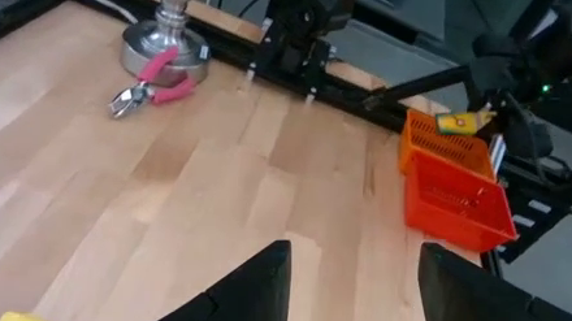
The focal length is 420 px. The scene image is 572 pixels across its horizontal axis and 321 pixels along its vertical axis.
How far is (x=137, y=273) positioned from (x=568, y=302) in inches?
85.81

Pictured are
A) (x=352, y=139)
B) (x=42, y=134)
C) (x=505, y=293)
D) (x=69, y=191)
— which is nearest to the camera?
(x=505, y=293)

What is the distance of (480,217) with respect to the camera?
621 millimetres

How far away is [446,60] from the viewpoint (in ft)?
3.415

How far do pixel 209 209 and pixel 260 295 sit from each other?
42.4 cm

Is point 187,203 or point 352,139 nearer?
point 187,203

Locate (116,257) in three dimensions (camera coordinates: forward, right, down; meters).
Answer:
(0.408, -0.162, 0.094)

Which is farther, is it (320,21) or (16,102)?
(320,21)

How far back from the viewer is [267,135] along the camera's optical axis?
624mm

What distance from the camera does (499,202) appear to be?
0.602m

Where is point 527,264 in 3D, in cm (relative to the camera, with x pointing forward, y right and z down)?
(199.9, 121.1, 52.1)

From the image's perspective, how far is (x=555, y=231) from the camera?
2.295m

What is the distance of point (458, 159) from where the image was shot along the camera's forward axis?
2.396 ft

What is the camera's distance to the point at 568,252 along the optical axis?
2.184 m

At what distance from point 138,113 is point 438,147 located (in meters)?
0.490

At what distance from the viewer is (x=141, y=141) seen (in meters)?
0.534

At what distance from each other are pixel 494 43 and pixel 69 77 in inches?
22.67

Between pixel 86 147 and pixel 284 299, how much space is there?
46.8 centimetres

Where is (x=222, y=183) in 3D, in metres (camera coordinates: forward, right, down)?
(0.525, -0.077, 0.030)

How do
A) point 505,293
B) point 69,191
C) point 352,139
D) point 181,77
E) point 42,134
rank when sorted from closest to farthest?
point 505,293 → point 69,191 → point 42,134 → point 181,77 → point 352,139

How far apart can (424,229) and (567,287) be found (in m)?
1.917

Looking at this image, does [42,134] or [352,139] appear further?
[352,139]

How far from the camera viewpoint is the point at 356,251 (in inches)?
20.12
